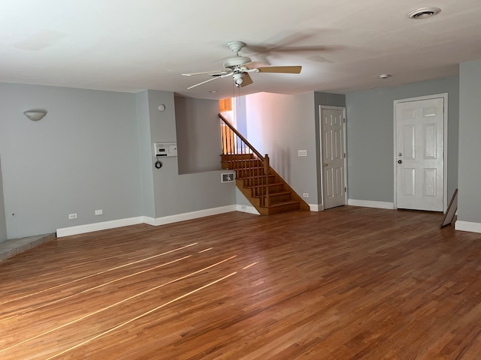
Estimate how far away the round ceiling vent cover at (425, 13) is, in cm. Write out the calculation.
Edge pixels: (407, 16), (440, 9)
Physical size ≈ 28.5 cm
Apparent size = √((440 - 407)² + (16 - 9)²) = 34 px
Focal length ≈ 360 px
Depth = focal length · physical size / apparent size = 360 · 28.5 / 34 = 301.8 cm
